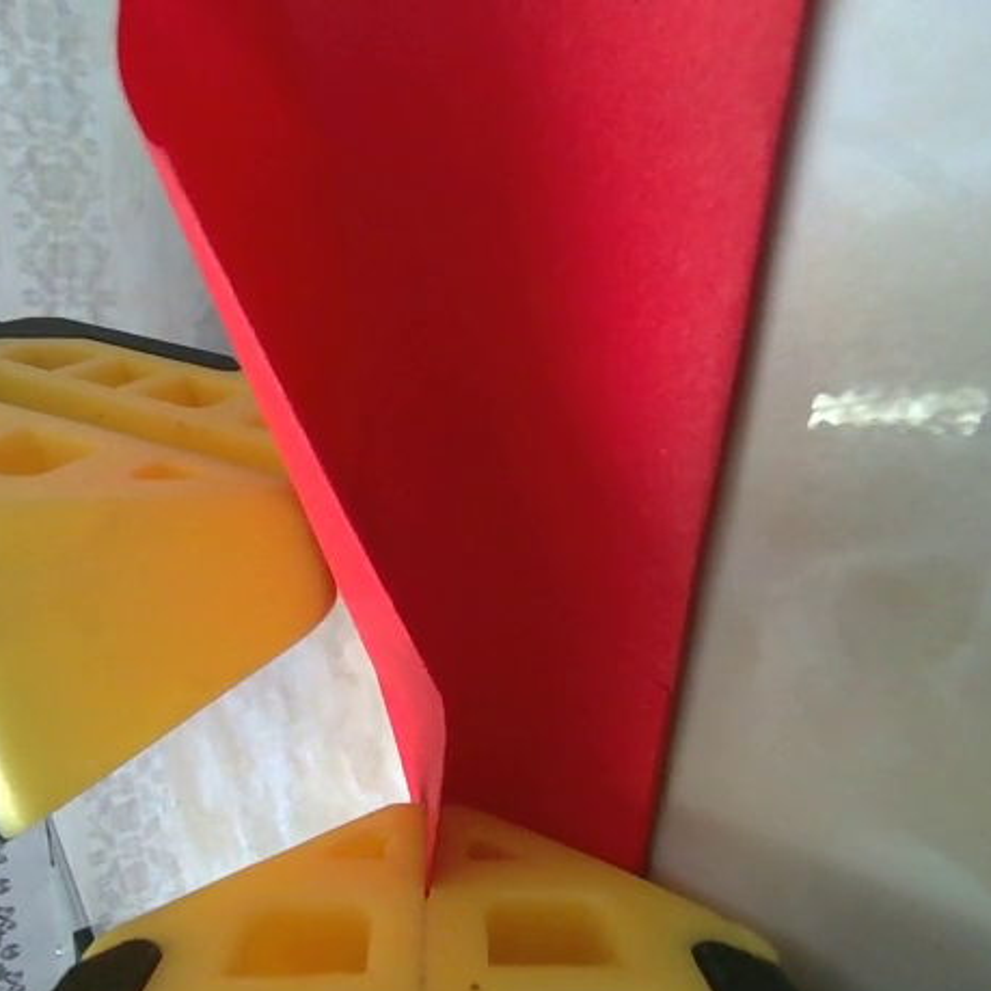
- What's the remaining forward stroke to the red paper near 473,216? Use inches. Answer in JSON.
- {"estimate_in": 0.4}
